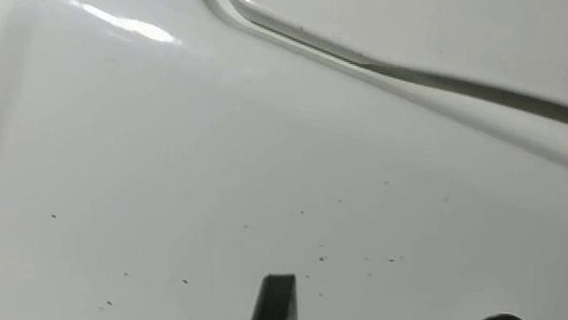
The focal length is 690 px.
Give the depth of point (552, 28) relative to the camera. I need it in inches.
13.4 in
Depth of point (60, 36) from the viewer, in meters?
0.337 m
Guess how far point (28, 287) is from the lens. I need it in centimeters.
35.9 cm
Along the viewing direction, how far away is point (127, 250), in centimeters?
34.7 cm
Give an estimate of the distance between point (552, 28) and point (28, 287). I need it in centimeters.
29.4 cm
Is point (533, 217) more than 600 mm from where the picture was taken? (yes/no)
No
